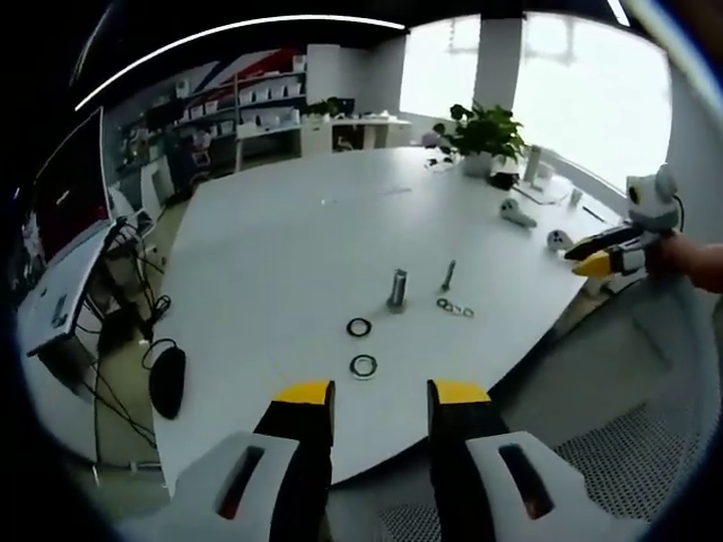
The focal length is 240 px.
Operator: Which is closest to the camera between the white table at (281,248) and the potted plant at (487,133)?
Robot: the white table
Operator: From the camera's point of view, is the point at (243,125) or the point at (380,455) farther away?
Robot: the point at (243,125)
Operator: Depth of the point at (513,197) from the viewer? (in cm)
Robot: 81.8cm
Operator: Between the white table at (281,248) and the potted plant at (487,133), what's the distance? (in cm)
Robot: 92.0cm
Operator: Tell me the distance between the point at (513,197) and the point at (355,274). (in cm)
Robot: 77.5cm
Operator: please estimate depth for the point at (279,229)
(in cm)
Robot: 53.1cm
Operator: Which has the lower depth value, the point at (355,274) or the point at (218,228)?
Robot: the point at (355,274)
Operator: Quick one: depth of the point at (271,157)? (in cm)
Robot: 356.4cm
